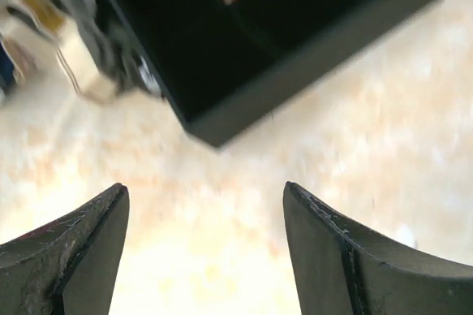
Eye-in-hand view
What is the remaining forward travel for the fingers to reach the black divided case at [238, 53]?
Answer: 16.5 cm
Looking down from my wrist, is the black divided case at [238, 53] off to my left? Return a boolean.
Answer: false
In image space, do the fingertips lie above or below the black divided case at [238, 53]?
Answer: below
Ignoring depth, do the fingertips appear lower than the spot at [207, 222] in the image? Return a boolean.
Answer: false
